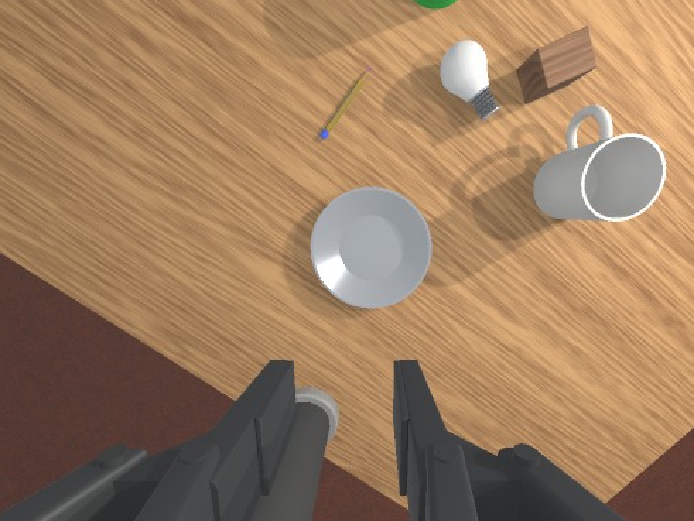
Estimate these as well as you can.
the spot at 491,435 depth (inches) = 17.4
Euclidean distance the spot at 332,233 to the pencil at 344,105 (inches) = 5.8
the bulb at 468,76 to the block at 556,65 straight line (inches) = 3.4
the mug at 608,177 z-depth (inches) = 14.1
